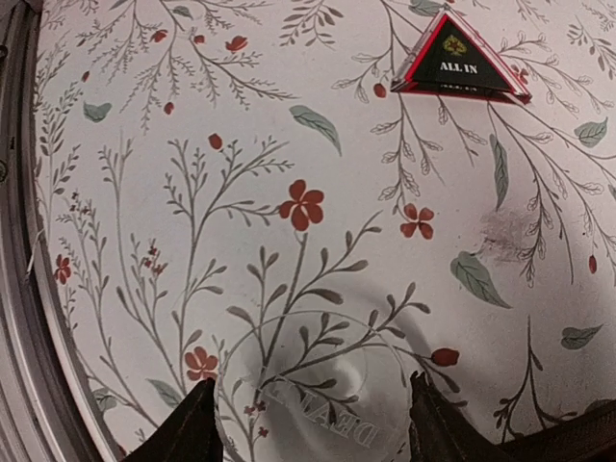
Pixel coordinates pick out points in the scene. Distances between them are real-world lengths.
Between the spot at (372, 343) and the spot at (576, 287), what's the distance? 9.6 centimeters
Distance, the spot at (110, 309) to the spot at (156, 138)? roughly 8.5 centimeters
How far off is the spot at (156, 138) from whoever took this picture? Roughly 14.5 centimeters.
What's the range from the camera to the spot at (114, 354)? Roughly 12.5 centimeters from the viewpoint.
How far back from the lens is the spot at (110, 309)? The spot at (110, 309) sits about 12.9 centimeters away.
